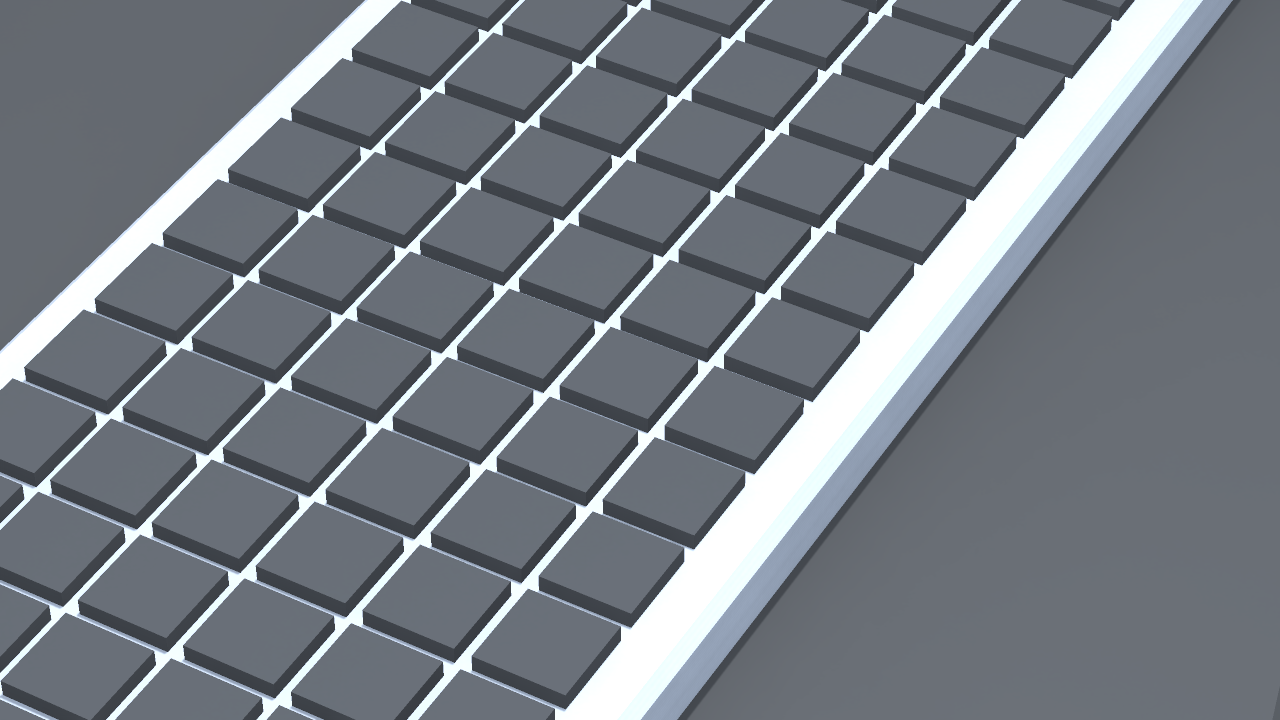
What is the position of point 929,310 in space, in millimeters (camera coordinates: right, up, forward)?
(47, 8, 644)

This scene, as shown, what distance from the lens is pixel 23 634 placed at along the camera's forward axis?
0.587 m

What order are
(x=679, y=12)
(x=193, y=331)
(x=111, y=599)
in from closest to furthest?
(x=111, y=599) < (x=193, y=331) < (x=679, y=12)

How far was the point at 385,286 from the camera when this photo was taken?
64.5 centimetres

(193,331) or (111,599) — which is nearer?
(111,599)

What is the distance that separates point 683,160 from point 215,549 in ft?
0.382

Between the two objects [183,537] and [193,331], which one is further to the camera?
[193,331]

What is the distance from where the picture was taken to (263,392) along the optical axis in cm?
62.9

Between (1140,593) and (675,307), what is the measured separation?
0.088 metres

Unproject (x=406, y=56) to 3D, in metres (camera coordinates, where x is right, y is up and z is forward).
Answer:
(-0.040, 0.053, 0.690)

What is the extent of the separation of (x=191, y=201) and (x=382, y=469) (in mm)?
77

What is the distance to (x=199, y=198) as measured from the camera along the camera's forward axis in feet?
2.171

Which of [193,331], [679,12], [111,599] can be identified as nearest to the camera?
[111,599]

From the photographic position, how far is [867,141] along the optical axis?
67.2cm

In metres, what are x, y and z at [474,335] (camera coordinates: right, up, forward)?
(-0.026, 0.004, 0.636)

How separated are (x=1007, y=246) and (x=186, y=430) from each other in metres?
0.140

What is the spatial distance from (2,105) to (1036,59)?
7.20 inches

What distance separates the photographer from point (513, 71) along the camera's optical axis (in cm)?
68.7

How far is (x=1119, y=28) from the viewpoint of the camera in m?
0.699

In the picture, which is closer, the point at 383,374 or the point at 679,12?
the point at 383,374

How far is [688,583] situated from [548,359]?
52 millimetres

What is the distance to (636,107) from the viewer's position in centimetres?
67.9

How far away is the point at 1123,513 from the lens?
2.062 feet
